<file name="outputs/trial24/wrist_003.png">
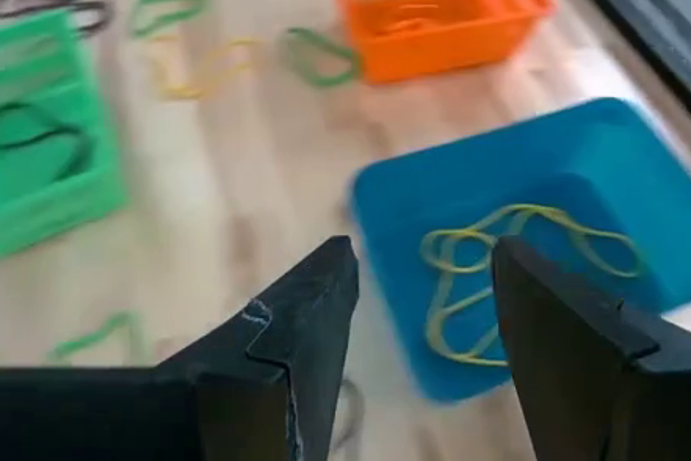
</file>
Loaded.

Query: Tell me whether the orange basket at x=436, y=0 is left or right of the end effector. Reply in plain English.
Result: Pretty sure it's right.
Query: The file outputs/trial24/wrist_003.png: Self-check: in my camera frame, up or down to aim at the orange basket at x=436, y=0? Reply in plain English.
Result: It's up.
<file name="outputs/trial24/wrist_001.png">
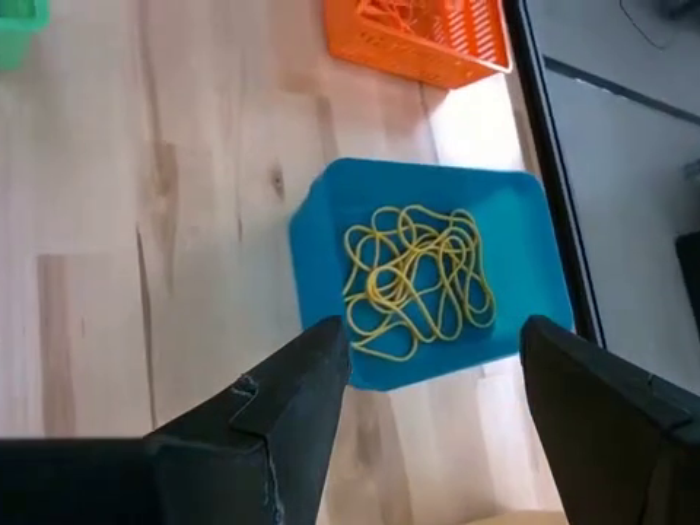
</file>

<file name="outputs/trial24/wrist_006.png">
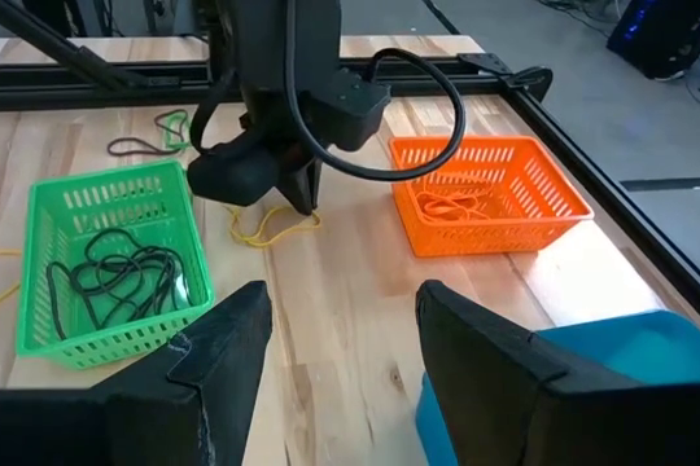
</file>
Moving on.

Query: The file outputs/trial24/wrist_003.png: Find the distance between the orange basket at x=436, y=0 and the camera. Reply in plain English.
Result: 17.7 in or so.
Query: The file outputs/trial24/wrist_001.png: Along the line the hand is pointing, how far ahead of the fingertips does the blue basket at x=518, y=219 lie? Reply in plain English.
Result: Around 10.2 in to go.
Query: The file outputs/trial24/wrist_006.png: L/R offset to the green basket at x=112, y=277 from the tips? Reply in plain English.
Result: Roughly 6.6 in to the left for the green basket at x=112, y=277.
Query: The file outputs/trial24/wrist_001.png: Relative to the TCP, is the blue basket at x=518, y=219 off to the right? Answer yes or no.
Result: Yes
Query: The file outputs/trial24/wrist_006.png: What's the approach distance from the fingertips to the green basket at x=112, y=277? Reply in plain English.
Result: About 7.9 in, forward only.
